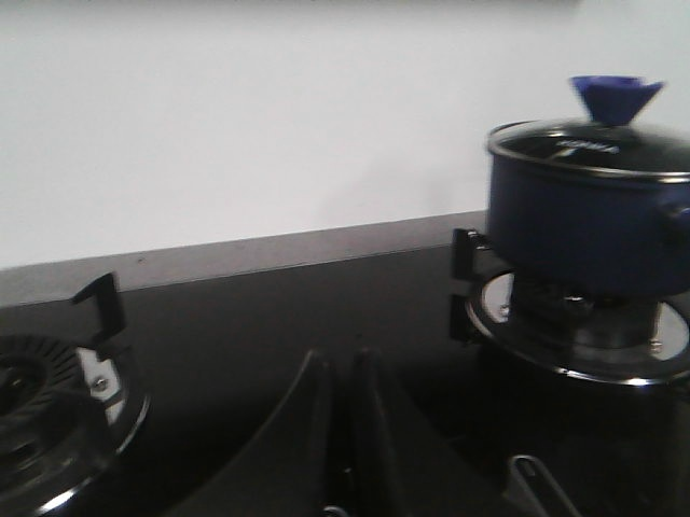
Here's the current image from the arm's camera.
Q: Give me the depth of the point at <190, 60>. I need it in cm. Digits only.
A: 51.6
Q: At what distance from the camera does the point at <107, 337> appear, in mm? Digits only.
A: 412
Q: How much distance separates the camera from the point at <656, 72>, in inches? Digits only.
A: 27.2
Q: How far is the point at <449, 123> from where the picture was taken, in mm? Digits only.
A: 627
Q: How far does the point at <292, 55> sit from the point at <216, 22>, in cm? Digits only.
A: 7.9
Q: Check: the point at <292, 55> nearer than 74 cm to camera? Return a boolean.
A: true
